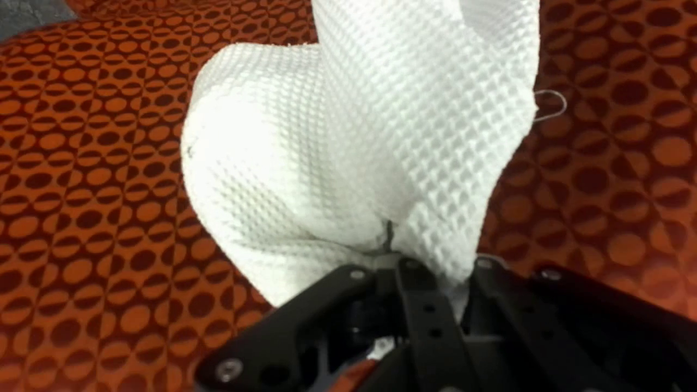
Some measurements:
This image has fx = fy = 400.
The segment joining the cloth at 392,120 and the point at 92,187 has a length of 19.2cm.
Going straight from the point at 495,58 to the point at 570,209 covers 7.8cm.
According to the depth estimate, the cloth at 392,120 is 13.2cm from the camera.
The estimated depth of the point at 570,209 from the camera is 16.8cm.
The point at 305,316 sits 10.1cm from the camera.
